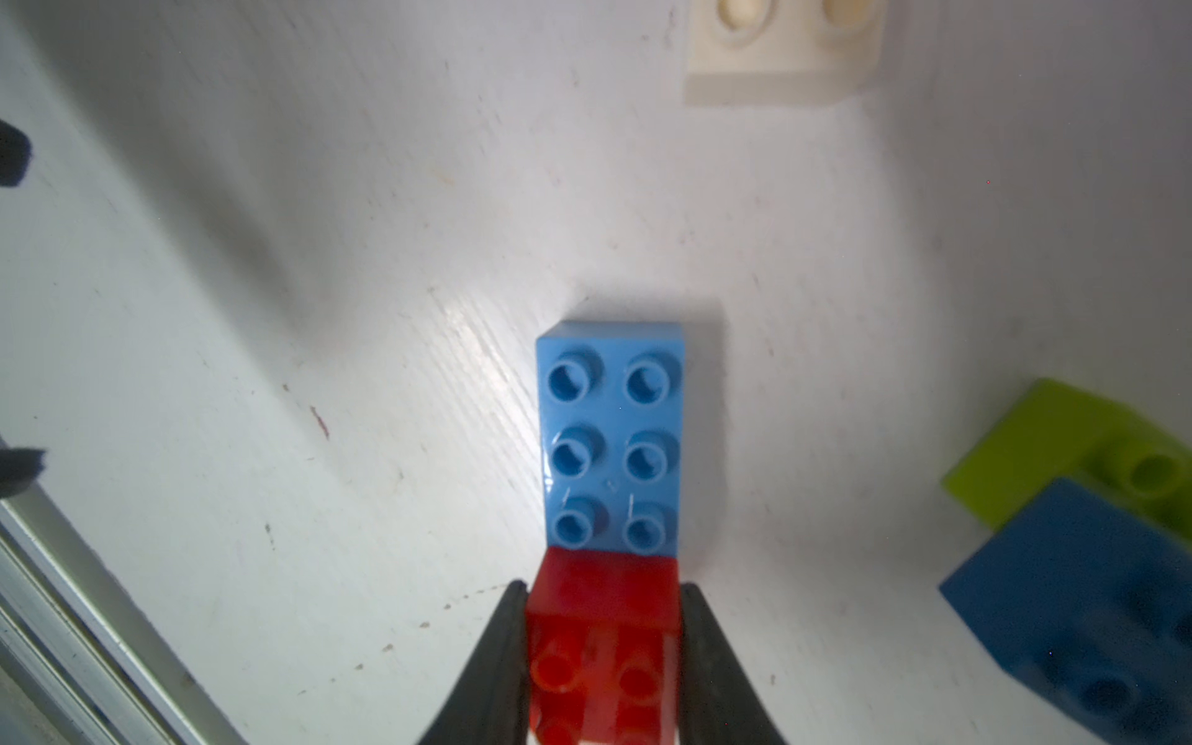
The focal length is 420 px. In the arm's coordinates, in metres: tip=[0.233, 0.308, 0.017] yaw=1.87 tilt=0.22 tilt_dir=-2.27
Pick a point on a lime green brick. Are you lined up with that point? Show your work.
Lime green brick: pixel (1058, 446)
Going straight down, the gripper lands at: (598, 609)
Offset right in the image ≈ 0.085 m
Offset up in the image ≈ 0.041 m
Image right, in the arm's axes = (cos(yaw), sin(yaw)) = (cos(1.87), sin(1.87)) = (-0.295, 0.956)
Image up, in the arm's axes = (-sin(yaw), cos(yaw)) = (-0.956, -0.295)
Move = offset right × image right + offset up × image up = 0.085 × (-0.295, 0.956) + 0.041 × (-0.956, -0.295) = (-0.064, 0.069) m
New position = tip + move = (0.233, 0.308) + (-0.064, 0.069) = (0.169, 0.377) m
Distance to move = √((-0.064)² + 0.069²) = 0.094 m
Lined up (within 0.02 m)? 0.094 ≥ 0.02, so no
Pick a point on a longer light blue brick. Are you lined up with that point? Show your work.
Longer light blue brick: pixel (613, 438)
Going straight down, the gripper lands at: (598, 609)
Offset right in the image ≈ 0.003 m
Offset up in the image ≈ 0.040 m
Image right, in the arm's axes = (cos(yaw), sin(yaw)) = (cos(1.87), sin(1.87)) = (-0.295, 0.956)
Image up, in the arm's axes = (-sin(yaw), cos(yaw)) = (-0.956, -0.295)
Move = offset right × image right + offset up × image up = 0.003 × (-0.295, 0.956) + 0.040 × (-0.956, -0.295) = (-0.039, -0.009) m
New position = tip + move = (0.233, 0.308) + (-0.039, -0.009) = (0.194, 0.299) m
Distance to move = √((-0.039)² + (-0.009)²) = 0.040 m
Lined up (within 0.02 m)? 0.040 ≥ 0.02, so no
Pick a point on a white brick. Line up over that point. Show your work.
White brick: pixel (780, 58)
Going straight down, the gripper lands at: (598, 609)
Offset right in the image ≈ 0.030 m
Offset up in the image ≈ 0.104 m
Image right, in the arm's axes = (cos(yaw), sin(yaw)) = (cos(1.87), sin(1.87)) = (-0.295, 0.956)
Image up, in the arm's axes = (-sin(yaw), cos(yaw)) = (-0.956, -0.295)
Move = offset right × image right + offset up × image up = 0.030 × (-0.295, 0.956) + 0.104 × (-0.956, -0.295) = (-0.108, -0.002) m
New position = tip + move = (0.233, 0.308) + (-0.108, -0.002) = (0.125, 0.306) m
Distance to move = √((-0.108)² + (-0.002)²) = 0.108 m
Lined up to begin with (within 0.02 m)? 0.108 ≥ 0.02, so no
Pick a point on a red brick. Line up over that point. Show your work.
Red brick: pixel (602, 619)
Going straight down, the gripper lands at: (598, 609)
Offset right in the image ≈ 0.002 m
Offset up in the image ≈ 0.013 m, after correcting for the viewing angle (in raw pixels, the point is below the landing spot)
Image right, in the arm's axes = (cos(yaw), sin(yaw)) = (cos(1.87), sin(1.87)) = (-0.295, 0.956)
Image up, in the arm's axes = (-sin(yaw), cos(yaw)) = (-0.956, -0.295)
Move = offset right × image right + offset up × image up = 0.002 × (-0.295, 0.956) + 0.013 × (-0.956, -0.295) = (-0.013, -0.002) m
New position = tip + move = (0.233, 0.308) + (-0.013, -0.002) = (0.220, 0.306) m
Distance to move = √((-0.013)² + (-0.002)²) = 0.013 m
Lined up to begin with (within 0.02 m)? 0.013 < 0.02, so yes
